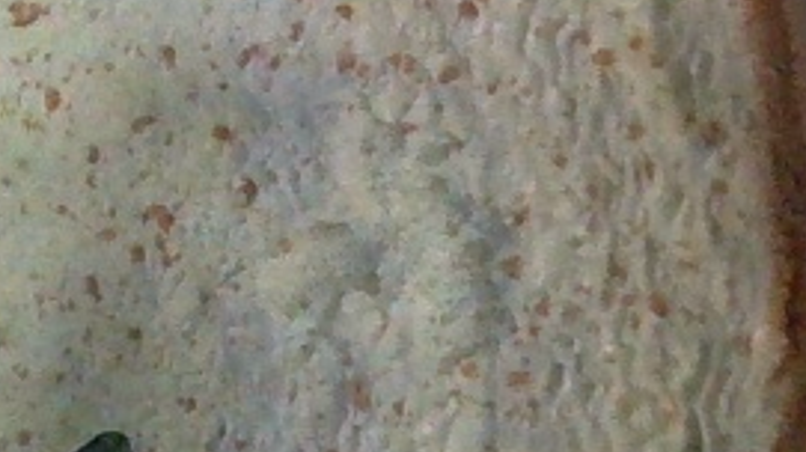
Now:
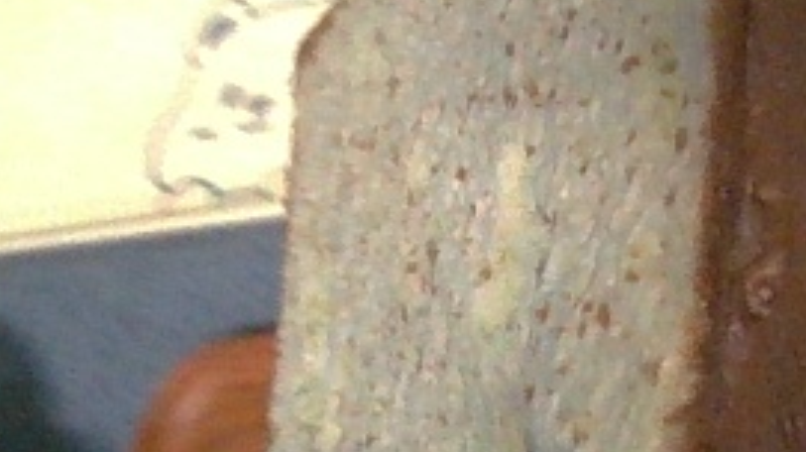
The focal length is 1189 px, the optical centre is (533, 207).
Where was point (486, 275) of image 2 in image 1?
moved
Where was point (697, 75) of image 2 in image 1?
moved
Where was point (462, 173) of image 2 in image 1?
moved
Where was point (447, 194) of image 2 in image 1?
moved
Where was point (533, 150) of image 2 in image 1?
moved
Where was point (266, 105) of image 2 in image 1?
out of view
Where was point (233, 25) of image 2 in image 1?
out of view
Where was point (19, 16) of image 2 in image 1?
out of view
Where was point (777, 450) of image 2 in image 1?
on the gripper
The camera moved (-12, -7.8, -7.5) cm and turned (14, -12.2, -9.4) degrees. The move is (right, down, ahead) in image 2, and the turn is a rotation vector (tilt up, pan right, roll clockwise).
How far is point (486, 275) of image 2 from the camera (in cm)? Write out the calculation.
Match in image 1: it moved, so can't triangulate
Depth ~ 11.3 cm
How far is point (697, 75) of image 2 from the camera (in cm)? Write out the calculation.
Match in image 1: it moved, so can't triangulate
Depth ~ 7.7 cm
